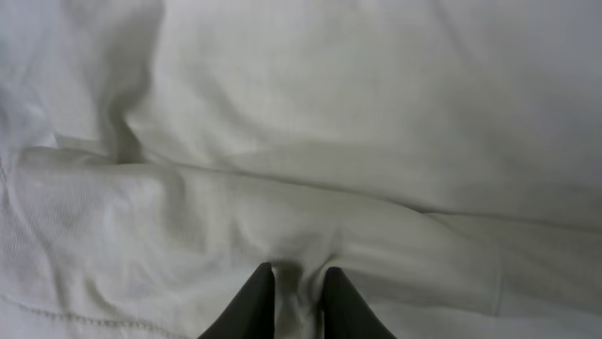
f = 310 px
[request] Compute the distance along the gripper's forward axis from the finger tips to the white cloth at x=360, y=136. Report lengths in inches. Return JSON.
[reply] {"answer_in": 1.3}
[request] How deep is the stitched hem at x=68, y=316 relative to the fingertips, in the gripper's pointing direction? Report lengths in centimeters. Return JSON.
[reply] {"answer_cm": 1.1}
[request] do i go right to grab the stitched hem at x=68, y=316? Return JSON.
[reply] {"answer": false}
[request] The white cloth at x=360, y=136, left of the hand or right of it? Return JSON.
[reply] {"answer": "right"}
